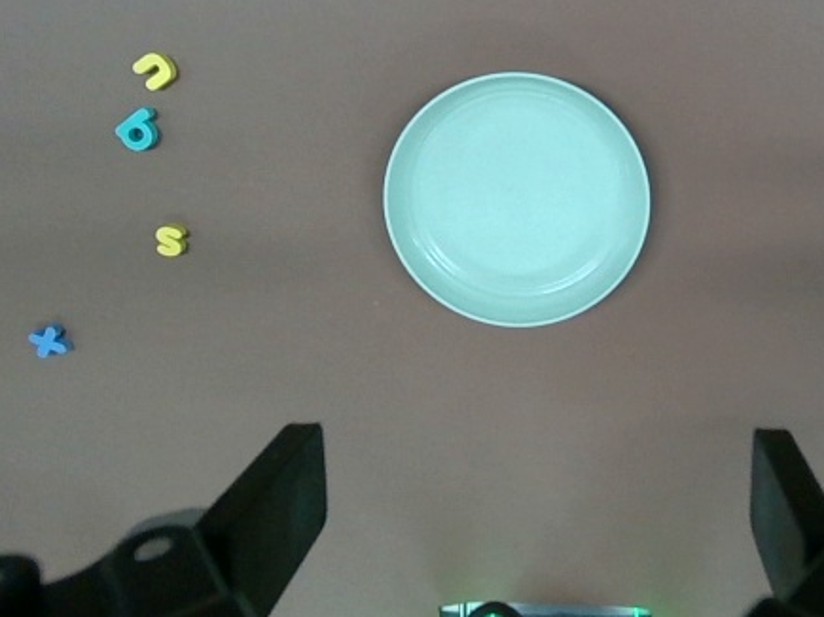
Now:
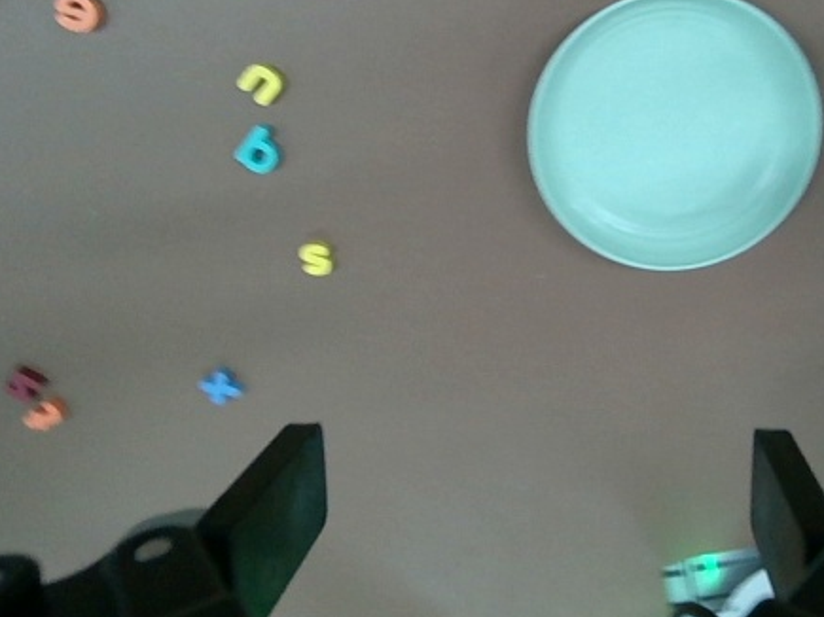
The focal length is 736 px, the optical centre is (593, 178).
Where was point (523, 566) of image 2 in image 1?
[305, 577]
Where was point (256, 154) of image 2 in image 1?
[135, 132]
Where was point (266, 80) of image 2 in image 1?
[158, 68]
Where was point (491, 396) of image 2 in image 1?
[307, 405]
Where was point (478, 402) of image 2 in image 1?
[294, 408]
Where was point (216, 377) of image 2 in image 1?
[47, 332]
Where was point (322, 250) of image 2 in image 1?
[177, 234]
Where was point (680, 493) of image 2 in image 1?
[468, 535]
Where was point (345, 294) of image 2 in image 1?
[191, 278]
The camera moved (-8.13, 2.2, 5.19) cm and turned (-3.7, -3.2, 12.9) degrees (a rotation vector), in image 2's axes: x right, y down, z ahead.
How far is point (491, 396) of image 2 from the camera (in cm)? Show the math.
Match in image 1: (307, 405)
Lens distortion: small
Without the rotation = (307, 405) rotated by (3.7, 3.2, -12.9) degrees = (408, 402)
Parallax in x = 408 - 491 = -83 px
Pixels from centre = 408 - 593 = -185 px
Depth = (focal length * move right - pixels from centre * move ahead) / parallax = (736 * (-8.13) - (-185) * 5.19) / (-83) = (-5983.68 - (-960.15)) / (-83) = -5023.53 / (-83) = 60.5 cm
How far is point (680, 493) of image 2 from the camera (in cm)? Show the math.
Match in image 1: (468, 535)
Lens distortion: small
Without the rotation = (468, 535) rotated by (3.7, 3.2, -12.9) degrees = (587, 490)
Parallax in x = 587 - 680 = -93 px
Pixels from centre = 587 - 593 = -6 px
Depth = (focal length * move right - pixels from centre * move ahead) / parallax = (736 * (-8.13) - (-6) * 5.19) / (-93) = (-5983.68 - (-31.14)) / (-93) = -5952.54 / (-93) = 64.0 cm
